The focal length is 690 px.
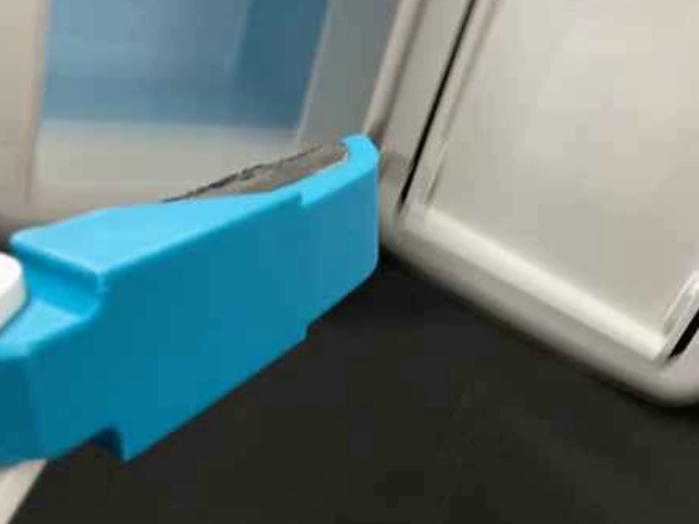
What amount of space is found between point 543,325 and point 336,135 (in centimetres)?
20.7

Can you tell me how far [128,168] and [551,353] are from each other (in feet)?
0.99

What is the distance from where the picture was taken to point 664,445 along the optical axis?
1.330ft

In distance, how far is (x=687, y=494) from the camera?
1.236ft

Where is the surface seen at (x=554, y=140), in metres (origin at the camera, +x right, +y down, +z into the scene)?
(0.129, -0.077, 0.424)

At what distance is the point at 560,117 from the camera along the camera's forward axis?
41.8 centimetres

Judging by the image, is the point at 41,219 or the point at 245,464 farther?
the point at 41,219

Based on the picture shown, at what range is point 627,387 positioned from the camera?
1.445 feet

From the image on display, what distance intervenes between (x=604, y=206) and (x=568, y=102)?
0.07m

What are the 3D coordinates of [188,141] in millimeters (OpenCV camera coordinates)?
(-116, -87, 504)

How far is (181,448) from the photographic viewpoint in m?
0.33

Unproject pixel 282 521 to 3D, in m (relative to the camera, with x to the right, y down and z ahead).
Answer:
(-0.029, 0.114, 0.312)

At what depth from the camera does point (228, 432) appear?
34.4 centimetres

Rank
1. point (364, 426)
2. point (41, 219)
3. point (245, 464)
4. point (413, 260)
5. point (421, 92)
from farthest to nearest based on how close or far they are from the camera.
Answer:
point (413, 260)
point (421, 92)
point (41, 219)
point (364, 426)
point (245, 464)

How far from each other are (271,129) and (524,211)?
8.62 inches

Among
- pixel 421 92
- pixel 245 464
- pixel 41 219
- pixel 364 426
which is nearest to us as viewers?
pixel 245 464

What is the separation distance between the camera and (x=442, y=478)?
350 mm

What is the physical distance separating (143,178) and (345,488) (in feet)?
0.77

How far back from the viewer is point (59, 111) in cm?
49.0

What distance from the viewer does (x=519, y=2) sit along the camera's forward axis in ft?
1.34

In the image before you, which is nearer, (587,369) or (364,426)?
(364,426)

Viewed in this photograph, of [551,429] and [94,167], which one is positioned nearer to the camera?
[551,429]

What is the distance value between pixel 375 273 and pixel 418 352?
8.0 centimetres
